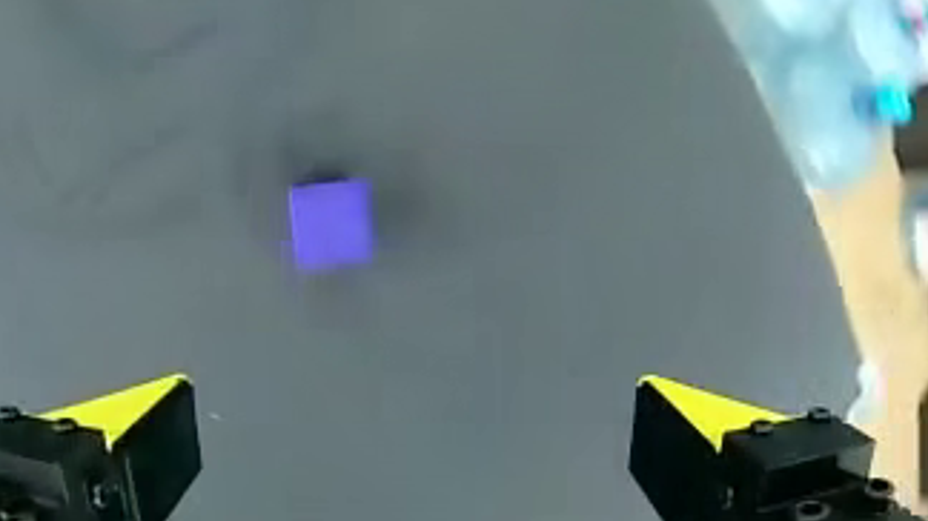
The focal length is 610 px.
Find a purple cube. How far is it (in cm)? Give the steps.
Location: (327, 221)
Opposite edges: (328, 182), (336, 268)
Apparent size = √((336 − 328)² + (268 − 182)²) = 86 px
Actual size ≈ 3.1 cm
Depth = focal length × actual size ÷ apparent size = 610 × 3.1 ÷ 86 = 22.0 cm
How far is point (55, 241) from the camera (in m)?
0.218
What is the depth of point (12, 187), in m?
0.215
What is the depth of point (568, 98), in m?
0.280
